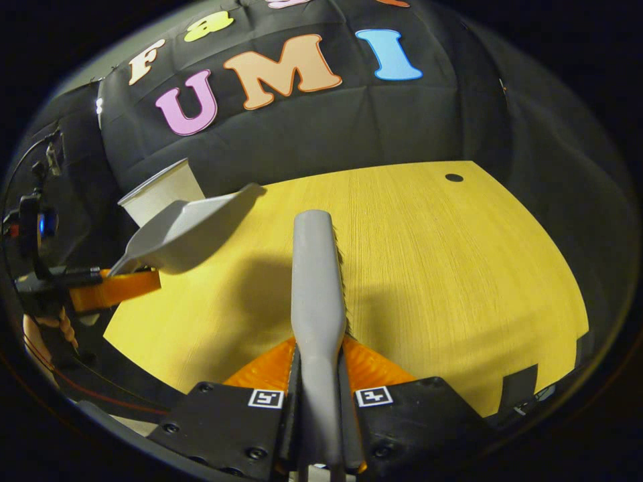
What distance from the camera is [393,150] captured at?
639 millimetres

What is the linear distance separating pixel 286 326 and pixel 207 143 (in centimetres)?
77.9

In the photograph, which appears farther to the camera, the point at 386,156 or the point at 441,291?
the point at 386,156

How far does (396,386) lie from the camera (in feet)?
0.209

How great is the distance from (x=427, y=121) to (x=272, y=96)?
20.35 inches

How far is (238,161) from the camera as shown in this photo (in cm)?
70.9

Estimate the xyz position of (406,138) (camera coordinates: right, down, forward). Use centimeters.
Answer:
(28.7, -39.2, 59.8)

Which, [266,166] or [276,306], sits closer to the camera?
[276,306]

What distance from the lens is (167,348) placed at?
10.51 inches

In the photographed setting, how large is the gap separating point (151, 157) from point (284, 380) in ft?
3.579

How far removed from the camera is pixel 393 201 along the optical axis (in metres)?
0.489

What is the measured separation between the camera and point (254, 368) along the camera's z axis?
0.292ft

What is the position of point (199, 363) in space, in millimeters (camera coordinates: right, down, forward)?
(-190, 217, 239)

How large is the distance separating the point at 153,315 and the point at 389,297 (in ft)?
1.614

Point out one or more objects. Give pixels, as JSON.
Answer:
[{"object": "broom", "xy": [316, 280]}]

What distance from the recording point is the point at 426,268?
0.312 m

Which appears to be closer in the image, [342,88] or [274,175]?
[342,88]

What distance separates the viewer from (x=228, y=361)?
0.794 ft
